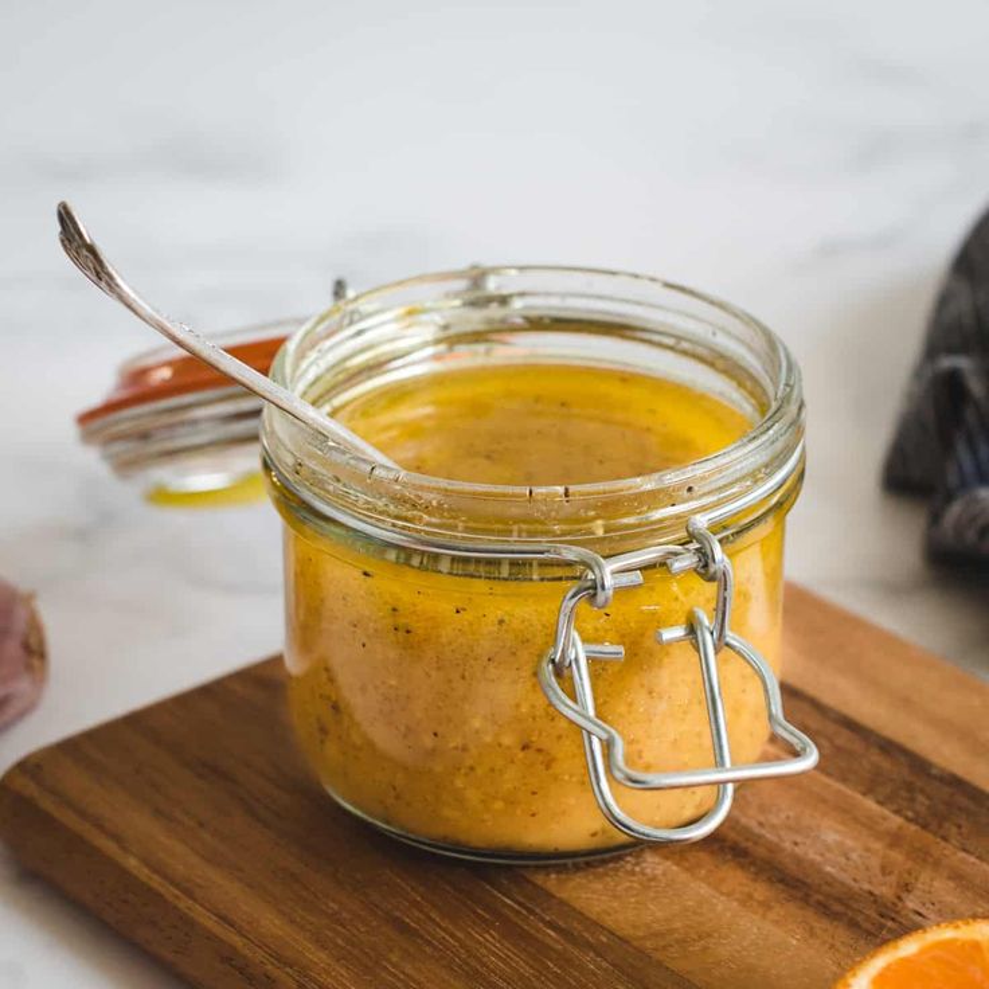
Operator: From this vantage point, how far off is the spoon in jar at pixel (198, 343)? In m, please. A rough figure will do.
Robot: 0.46 m
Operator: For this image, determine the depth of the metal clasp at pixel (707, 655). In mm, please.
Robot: 461 mm
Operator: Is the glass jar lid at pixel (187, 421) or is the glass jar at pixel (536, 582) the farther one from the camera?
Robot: the glass jar lid
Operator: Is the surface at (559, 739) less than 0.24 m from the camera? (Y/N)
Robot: N
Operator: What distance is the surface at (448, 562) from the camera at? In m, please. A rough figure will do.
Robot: 0.47 m
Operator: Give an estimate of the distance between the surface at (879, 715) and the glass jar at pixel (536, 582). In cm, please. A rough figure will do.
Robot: 11 cm
